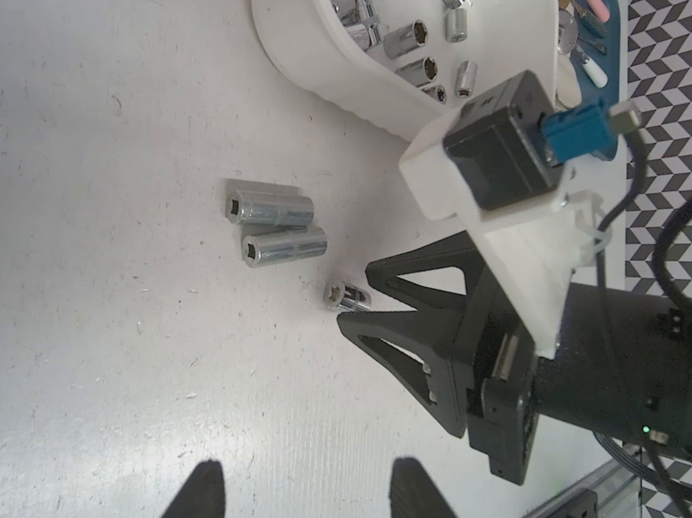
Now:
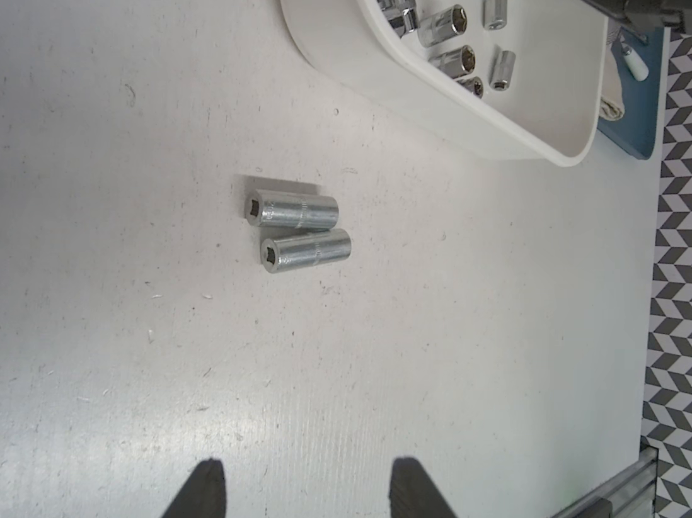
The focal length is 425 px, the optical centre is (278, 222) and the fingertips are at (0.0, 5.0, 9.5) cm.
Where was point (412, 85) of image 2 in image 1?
[375, 92]
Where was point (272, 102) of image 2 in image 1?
[249, 110]
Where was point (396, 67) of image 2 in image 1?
[358, 74]
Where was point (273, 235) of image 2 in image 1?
[253, 232]
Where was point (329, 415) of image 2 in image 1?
[313, 404]
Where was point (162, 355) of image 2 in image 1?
[151, 345]
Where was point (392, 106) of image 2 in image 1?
[360, 113]
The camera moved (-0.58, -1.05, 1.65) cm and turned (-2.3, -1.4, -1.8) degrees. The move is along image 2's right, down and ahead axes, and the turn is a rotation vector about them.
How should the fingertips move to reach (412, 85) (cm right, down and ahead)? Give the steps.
Match in image 1: (375, 92)
Lens distortion: small
Corrected for the turn = (375, 92) rotated by (2.3, 1.4, 1.8) degrees = (392, 76)
Parallax in x = 392 - 412 = -20 px
Pixels from centre = 392 - 278 = 114 px
Depth = (focal length * move right - pixels from centre * move ahead) / parallax = (425 * (-0.58) - 114 * 1.65) / (-20) = (-246.5 - 188.1) / (-20) = -434.6 / (-20) = 21.7 cm
Right of the camera ~ 6.8 cm
Down from the camera ~ -6.6 cm
Offset = (right, down, depth) - fingertips = (6.8, -6.6, 21.7) - (0.0, 5.0, 9.5) = (6.8, -11.6, 12.2) cm
Would closing now pinch that exact spot? no
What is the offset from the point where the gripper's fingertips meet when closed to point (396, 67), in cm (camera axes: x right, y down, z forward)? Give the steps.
Match in image 1: (358, 74)
Lens distortion: small
Corrected for the turn = (358, 74) rotated by (2.3, 1.4, 1.8) degrees = (375, 57)
Parallax in x = 375 - 396 = -21 px
Pixels from centre = 375 - 278 = 97 px
Depth = (focal length * move right - pixels from centre * move ahead) / parallax = (425 * (-0.58) - 97 * 1.65) / (-21) = (-246.5 - 160.05) / (-21) = -406.55 / (-21) = 19.4 cm
Right of the camera ~ 5.3 cm
Down from the camera ~ -6.7 cm
Offset = (right, down, depth) - fingertips = (5.3, -6.7, 19.4) - (0.0, 5.0, 9.5) = (5.3, -11.7, 9.9) cm
Would closing now pinch that exact spot? no
